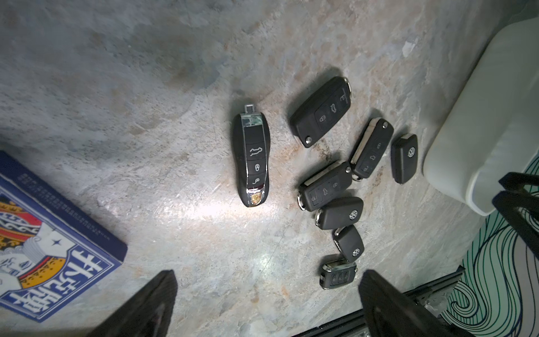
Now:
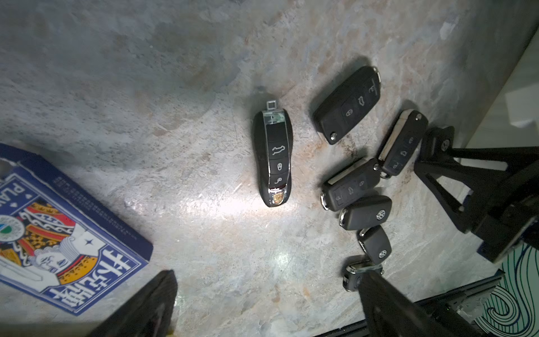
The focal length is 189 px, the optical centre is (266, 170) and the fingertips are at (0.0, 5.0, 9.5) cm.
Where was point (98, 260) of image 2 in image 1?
[66, 261]
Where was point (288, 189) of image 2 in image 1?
[265, 190]
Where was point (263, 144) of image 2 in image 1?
[241, 146]
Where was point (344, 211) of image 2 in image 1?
[320, 211]
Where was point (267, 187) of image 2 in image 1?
[245, 187]
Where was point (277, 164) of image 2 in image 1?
[254, 165]
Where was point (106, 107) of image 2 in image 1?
[80, 103]
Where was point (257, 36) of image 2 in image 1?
[236, 43]
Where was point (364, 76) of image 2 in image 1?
[336, 85]
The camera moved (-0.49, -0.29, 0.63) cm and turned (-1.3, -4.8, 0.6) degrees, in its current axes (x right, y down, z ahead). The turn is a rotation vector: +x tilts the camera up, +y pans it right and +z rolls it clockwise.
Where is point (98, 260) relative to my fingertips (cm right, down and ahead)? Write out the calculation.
Same point in image 1: (66, 261)
Lens distortion: small
With the camera's turn undone = (66, 261) rotated by (1.3, 4.8, -0.6) degrees = (99, 251)
Disparity in y = 251 - 260 = -9 px, too small to triangulate
Depth ≈ 12.2 cm
Right of the camera ≈ -10.9 cm
Down from the camera ≈ 5.4 cm
From the fingertips = (right, down, depth) - fingertips = (-10.9, 5.4, 12.2) - (0.0, 5.0, 9.5) = (-10.9, 0.4, 2.7) cm
Between the fingers? no
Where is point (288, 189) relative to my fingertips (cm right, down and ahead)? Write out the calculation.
Same point in image 1: (265, 190)
Lens distortion: small
With the camera's turn undone = (265, 190) rotated by (1.3, 4.8, -0.6) degrees = (281, 186)
Disparity in x = 281 - 288 = -7 px, too small to triangulate
Depth ≈ 16.4 cm
Right of the camera = (x - centre x) * depth / focal length = (288 - 266) * 16.4 / 189 = 1.9 cm
Down from the camera = (y - centre y) * depth / focal length = (189 - 170) * 16.4 / 189 = 1.6 cm
From the fingertips = (right, down, depth) - fingertips = (1.9, 1.6, 16.4) - (0.0, 5.0, 9.5) = (1.9, -3.4, 6.9) cm
Between the fingers? no
